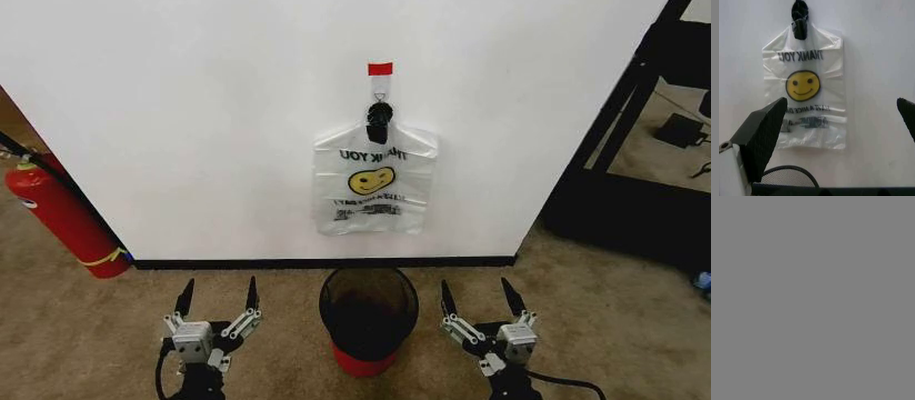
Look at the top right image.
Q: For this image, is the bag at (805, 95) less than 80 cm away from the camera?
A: Yes.
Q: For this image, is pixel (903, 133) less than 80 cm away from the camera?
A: Yes.
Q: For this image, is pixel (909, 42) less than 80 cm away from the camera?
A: Yes.
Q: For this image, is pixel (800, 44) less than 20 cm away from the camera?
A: No.
